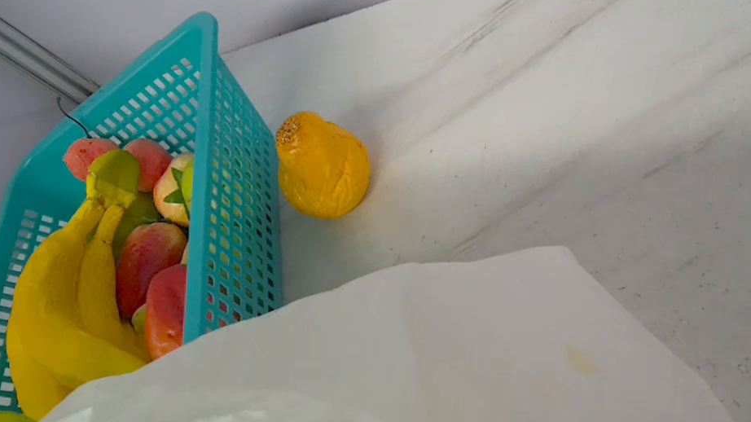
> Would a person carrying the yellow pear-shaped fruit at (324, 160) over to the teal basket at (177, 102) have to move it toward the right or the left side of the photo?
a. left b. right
a. left
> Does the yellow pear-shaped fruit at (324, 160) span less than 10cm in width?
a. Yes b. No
a. Yes
